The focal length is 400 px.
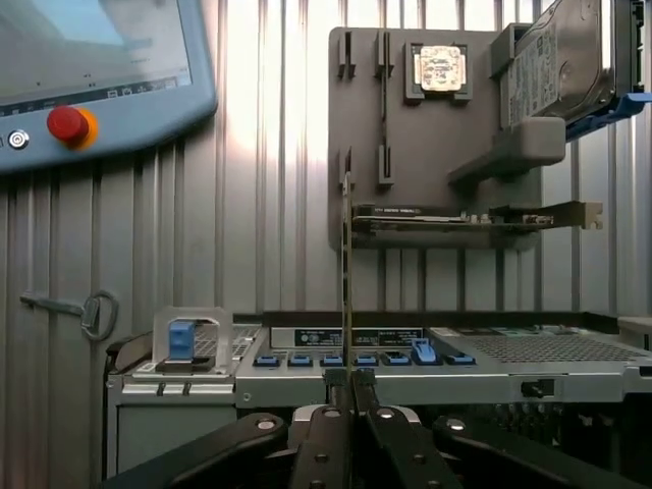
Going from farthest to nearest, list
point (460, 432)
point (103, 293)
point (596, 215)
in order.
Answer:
point (103, 293)
point (596, 215)
point (460, 432)

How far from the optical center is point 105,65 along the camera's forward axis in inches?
13.98

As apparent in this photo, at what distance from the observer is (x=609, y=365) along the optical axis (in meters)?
0.246

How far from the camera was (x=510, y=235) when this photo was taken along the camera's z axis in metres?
0.392

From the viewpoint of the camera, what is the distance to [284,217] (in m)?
0.389

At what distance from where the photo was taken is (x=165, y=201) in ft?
1.267

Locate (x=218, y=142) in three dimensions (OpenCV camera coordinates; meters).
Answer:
(-0.103, -0.104, 0.389)

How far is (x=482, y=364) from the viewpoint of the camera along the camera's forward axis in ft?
0.825

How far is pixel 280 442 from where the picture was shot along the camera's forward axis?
9.5 centimetres

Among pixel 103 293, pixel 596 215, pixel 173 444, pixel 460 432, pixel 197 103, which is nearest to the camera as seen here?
pixel 460 432

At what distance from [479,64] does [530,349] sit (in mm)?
277

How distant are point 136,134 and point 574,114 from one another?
34.8 cm

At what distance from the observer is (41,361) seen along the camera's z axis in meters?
0.378

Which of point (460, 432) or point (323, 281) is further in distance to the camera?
point (323, 281)

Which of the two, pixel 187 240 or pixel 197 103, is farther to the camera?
pixel 187 240

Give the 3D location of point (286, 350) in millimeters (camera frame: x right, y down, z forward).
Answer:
(-35, 92, 366)

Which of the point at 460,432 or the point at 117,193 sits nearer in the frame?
the point at 460,432

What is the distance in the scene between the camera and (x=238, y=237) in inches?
15.24

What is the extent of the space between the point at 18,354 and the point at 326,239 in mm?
313

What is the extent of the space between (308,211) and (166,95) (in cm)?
16.3

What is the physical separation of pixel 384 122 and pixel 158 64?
0.698 feet

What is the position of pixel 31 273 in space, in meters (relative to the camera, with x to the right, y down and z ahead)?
(-0.281, 0.023, 0.379)

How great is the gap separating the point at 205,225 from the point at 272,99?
0.459 feet
